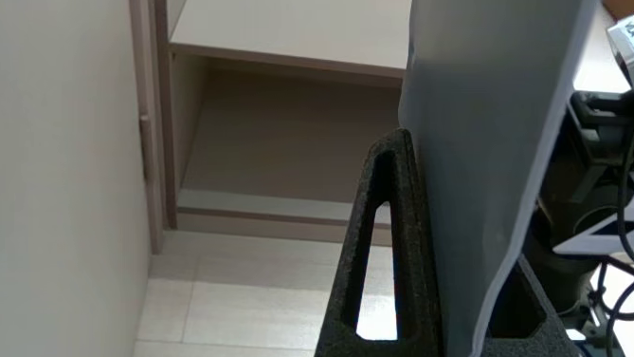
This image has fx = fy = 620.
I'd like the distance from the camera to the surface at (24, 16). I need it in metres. Close to 0.499 metres.
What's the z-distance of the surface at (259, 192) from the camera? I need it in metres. About 1.256 metres.
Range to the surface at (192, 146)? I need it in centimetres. Roughly 132.8 centimetres from the viewpoint.
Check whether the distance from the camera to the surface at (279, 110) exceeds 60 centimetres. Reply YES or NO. YES
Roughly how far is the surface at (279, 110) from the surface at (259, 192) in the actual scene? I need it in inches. Roughly 11.0 inches.
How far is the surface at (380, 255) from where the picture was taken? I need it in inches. Somewhere near 46.8 inches.
